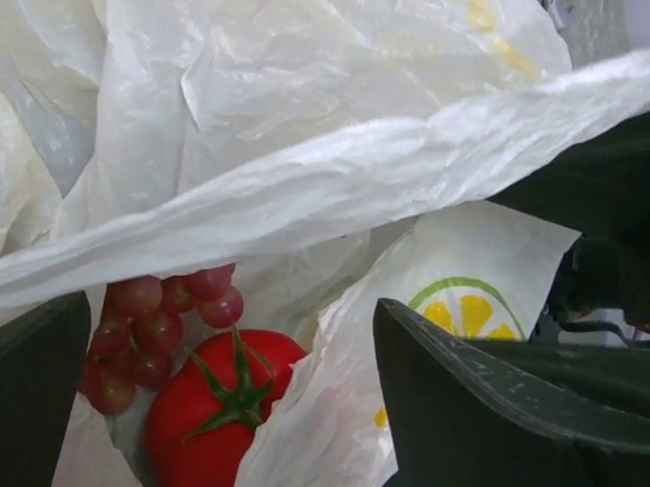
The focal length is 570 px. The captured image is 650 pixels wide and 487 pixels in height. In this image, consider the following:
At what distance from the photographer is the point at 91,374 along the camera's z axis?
0.19 metres

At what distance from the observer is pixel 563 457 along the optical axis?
0.06m

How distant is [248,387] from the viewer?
20.3 cm

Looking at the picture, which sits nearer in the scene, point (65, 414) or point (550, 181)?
point (65, 414)

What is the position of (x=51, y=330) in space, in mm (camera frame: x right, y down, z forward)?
(-59, 19, 117)

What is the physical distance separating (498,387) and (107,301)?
0.469 ft

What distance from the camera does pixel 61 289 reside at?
120 mm

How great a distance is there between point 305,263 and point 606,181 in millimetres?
137

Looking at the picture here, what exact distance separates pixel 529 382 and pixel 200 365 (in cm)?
14.2

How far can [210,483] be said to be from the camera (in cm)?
19.2

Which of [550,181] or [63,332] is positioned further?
[550,181]

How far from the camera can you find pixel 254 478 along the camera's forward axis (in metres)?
0.18

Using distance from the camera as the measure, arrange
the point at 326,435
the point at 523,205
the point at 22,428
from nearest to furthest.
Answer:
the point at 22,428 < the point at 326,435 < the point at 523,205

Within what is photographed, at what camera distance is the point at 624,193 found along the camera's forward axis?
22.0 cm

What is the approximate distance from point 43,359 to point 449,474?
8.2 centimetres

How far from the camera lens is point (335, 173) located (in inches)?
5.00

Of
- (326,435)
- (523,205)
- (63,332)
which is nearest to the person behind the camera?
(63,332)

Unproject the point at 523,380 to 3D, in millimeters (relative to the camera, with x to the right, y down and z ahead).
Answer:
(31, 22, 96)

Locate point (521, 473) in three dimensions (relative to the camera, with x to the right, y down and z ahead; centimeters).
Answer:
(2.4, 2.8, 7.2)

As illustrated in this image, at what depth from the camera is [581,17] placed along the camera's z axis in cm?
57.1

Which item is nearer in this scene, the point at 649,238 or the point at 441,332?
the point at 441,332

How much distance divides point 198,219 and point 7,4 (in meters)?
0.10
